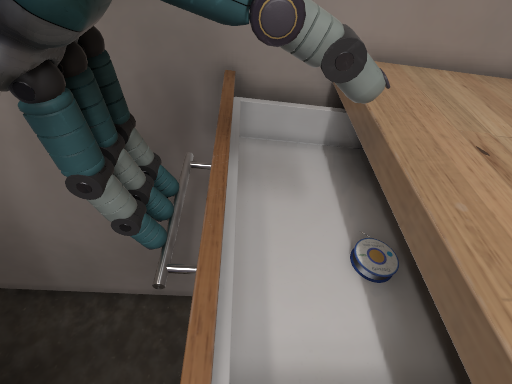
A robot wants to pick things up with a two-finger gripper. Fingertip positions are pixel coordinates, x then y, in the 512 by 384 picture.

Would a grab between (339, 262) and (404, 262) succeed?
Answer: Yes

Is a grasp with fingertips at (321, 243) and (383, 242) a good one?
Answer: No

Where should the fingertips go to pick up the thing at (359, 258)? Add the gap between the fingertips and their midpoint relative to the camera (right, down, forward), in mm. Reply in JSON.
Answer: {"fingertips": [[346, 243], [400, 282]], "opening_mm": 74, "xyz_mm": [144, 86, 360]}

